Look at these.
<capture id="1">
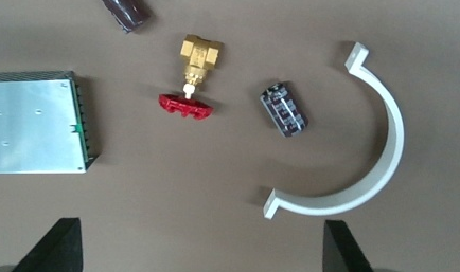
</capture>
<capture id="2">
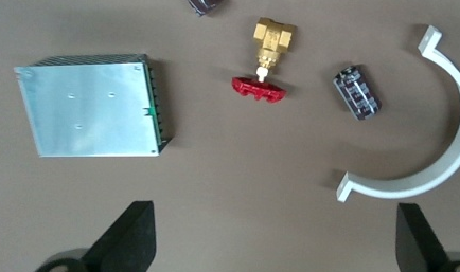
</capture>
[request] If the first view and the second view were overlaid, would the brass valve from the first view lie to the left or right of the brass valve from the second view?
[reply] Left.
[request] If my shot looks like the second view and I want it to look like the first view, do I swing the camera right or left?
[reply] Right.
